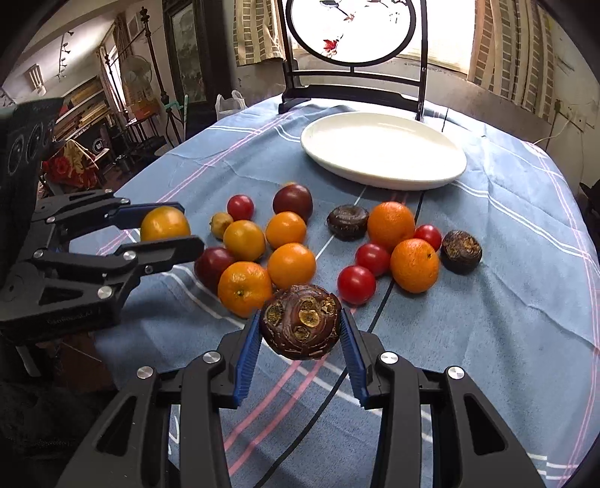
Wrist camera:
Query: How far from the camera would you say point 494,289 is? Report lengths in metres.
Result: About 0.157 metres
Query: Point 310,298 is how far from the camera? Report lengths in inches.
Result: About 4.5 inches
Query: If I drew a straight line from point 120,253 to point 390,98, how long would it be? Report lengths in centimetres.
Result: About 57.6 centimetres
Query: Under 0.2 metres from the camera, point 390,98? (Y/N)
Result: N
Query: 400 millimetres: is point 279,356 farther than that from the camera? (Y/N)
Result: N
